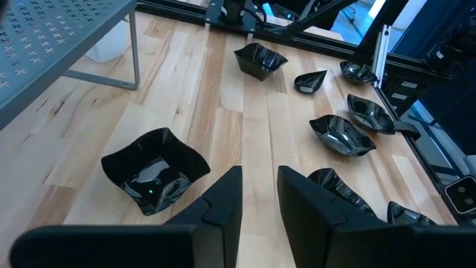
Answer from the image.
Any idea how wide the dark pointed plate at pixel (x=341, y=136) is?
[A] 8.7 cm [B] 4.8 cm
A
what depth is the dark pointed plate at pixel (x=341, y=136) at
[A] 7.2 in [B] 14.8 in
B
